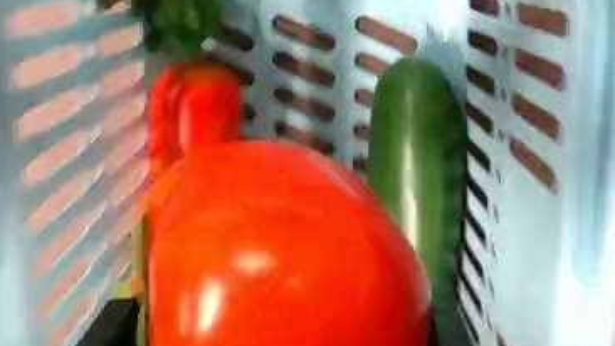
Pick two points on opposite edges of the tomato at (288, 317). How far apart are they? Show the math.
Physical size ≈ 5.8 cm
Endpoints: (150, 315), (427, 319)
Apparent size = sqrt((427 - 150)^2 + (319 - 315)^2) = 277 px
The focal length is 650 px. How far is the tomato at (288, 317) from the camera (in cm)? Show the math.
Depth = focal length * physical size / apparent size = 650 * 5.8 / 277 = 13.6 cm
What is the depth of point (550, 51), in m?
0.21
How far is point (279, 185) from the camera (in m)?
0.14
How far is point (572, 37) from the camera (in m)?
0.19
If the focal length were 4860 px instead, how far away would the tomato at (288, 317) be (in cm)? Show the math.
Depth = focal length * physical size / apparent size = 4860 * 5.8 / 277 = 101.8 cm
